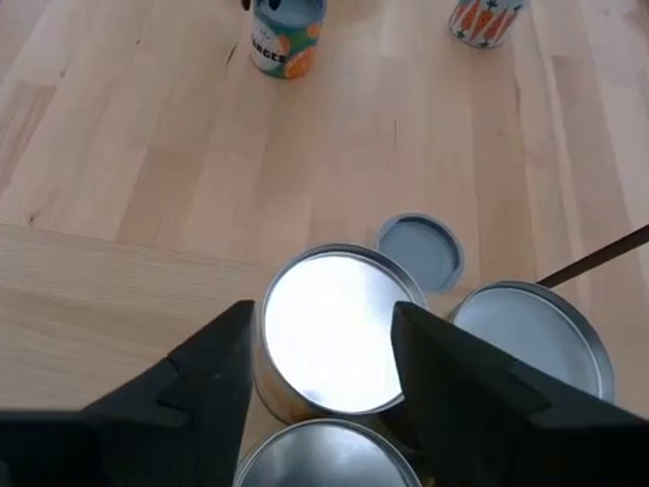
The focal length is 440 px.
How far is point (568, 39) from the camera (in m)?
0.484
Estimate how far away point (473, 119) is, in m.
0.416
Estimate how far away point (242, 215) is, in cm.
34.5
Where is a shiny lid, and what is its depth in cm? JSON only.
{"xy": [334, 292], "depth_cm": 17.7}
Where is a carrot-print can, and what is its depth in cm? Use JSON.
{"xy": [484, 27], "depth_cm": 44.2}
